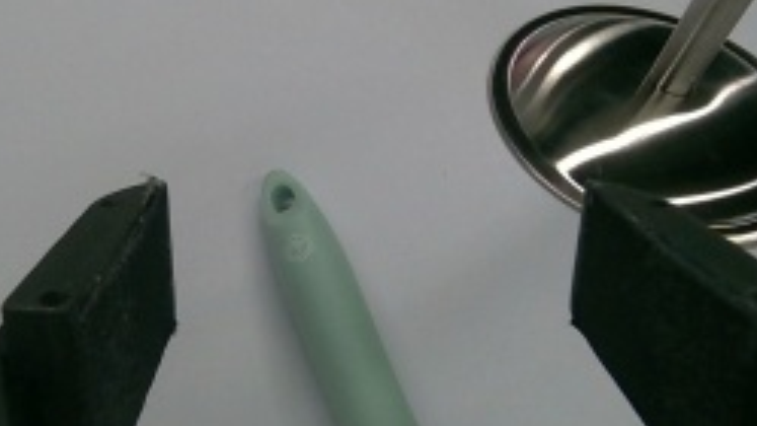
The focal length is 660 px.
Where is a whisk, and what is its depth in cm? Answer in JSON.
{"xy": [332, 321], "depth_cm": 20.9}
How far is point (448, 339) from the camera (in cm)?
23.2
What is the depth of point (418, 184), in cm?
27.2
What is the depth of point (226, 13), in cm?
33.2
